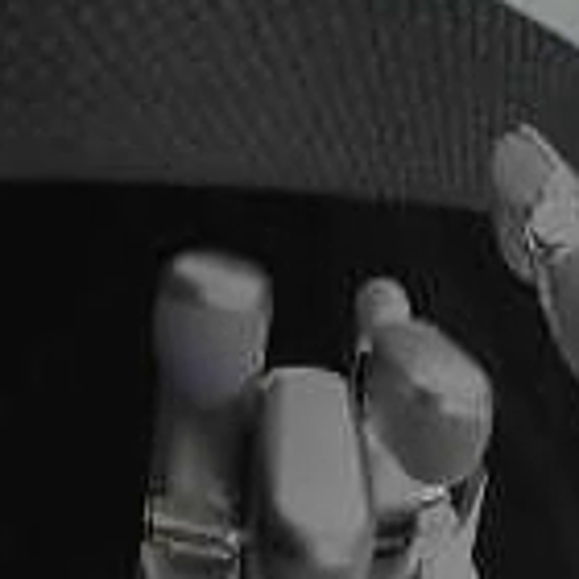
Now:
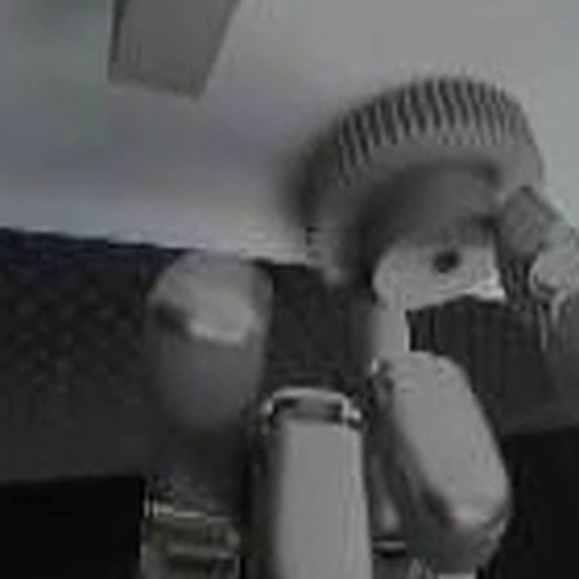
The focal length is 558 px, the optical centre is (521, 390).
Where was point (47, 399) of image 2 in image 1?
[68, 64]
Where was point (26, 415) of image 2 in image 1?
[46, 87]
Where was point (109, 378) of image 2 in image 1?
[129, 42]
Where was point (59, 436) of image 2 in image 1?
[75, 119]
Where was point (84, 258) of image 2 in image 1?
out of view
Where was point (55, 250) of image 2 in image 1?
out of view
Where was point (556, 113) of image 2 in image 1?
out of view
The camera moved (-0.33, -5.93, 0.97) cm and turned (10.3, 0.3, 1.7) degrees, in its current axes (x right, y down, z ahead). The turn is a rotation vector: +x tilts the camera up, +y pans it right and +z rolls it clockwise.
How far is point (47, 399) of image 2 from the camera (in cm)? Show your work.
In image 1: (68, 64)
Lens distortion: too large to triangulate
Estimated depth ≈ 14.0 cm
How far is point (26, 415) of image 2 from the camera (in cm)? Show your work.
In image 1: (46, 87)
Lens distortion: too large to triangulate
Estimated depth ≈ 14.1 cm
